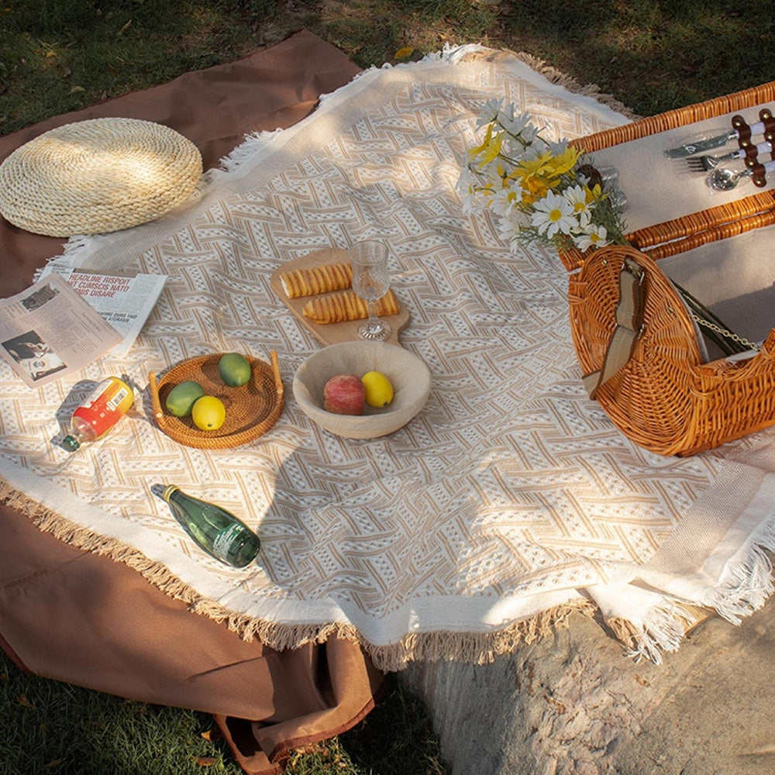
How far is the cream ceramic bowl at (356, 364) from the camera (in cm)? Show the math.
Edges: (291, 386), (431, 386)
True size ≈ 36.0 cm
Size in pixels = 431 - 291 = 140 px
Focal length ≈ 840 px
Distance = focal length · true size / size in pixels = 840 · 36.0 / 140 = 216.0 cm
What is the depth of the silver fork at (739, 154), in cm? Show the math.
Edges: (686, 166), (774, 148)
True size ≈ 21.0 cm
Size in pixels = √((774 - 686)² + (166 - 148)²) = 90 px
Distance = focal length · true size / size in pixels = 840 · 21.0 / 90 = 196.0 cm
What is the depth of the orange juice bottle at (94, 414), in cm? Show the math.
Edges: (127, 383), (63, 449)
True size ≈ 23.1 cm
Size in pixels = √((127 - 63)² + (449 - 383)²) = 92 px
Distance = focal length · true size / size in pixels = 840 · 23.1 / 92 = 210.9 cm
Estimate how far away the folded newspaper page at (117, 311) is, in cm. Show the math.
Edges: (42, 277), (166, 277)
True size ≈ 36.9 cm
Size in pixels = 166 - 42 = 124 px
Distance = focal length · true size / size in pixels = 840 · 36.9 / 124 = 250.0 cm
